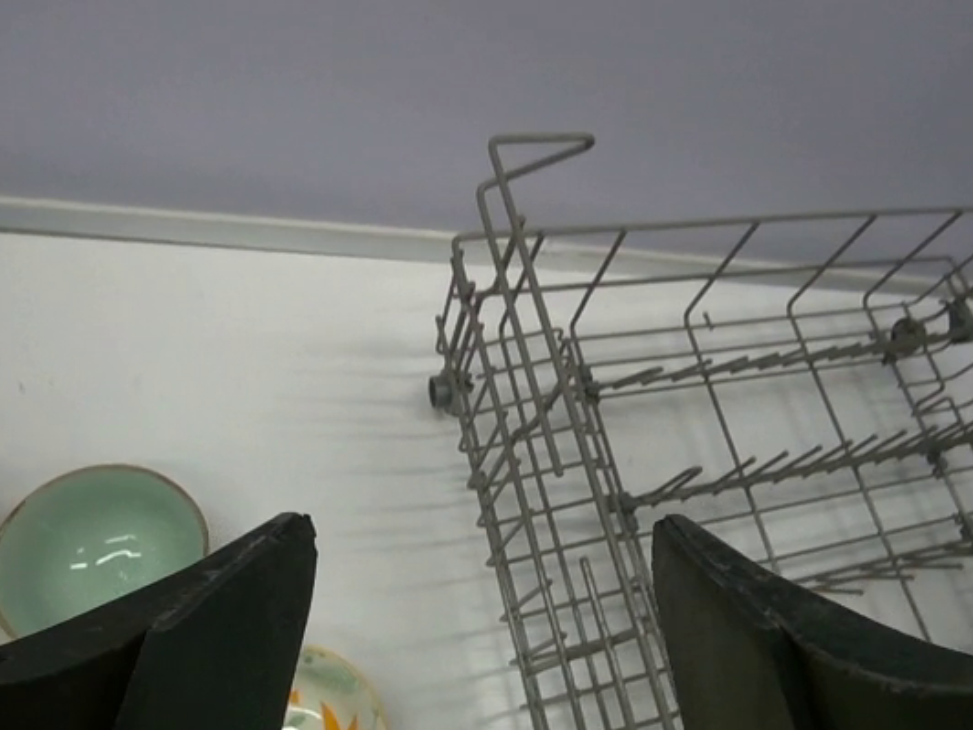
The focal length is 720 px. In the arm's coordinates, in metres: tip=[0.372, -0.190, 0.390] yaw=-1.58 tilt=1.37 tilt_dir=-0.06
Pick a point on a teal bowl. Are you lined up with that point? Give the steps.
Teal bowl: at (108, 529)
Going straight down, the gripper lands at: (380, 717)
Offset right in the picture ~ -0.181 m
Offset up in the picture ~ 0.112 m
Picture right, in the arm's axes = (cos(yaw), sin(yaw)) = (cos(-1.58), sin(-1.58)) = (-0.009, -1.000)
Picture up, in the arm's axes = (-sin(yaw), cos(yaw)) = (1.000, -0.009)
Move = offset right * picture right + offset up * picture up = -0.181 * (-0.009, -1.000) + 0.112 * (1.000, -0.009) = (0.114, 0.180) m
New position = tip + move = (0.372, -0.190) + (0.114, 0.180) = (0.486, -0.010) m
Length of the move = sqrt(0.114**2 + 0.180**2) = 0.213 m
Lined up (within 0.02 m)? 0.213 >= 0.02, so no
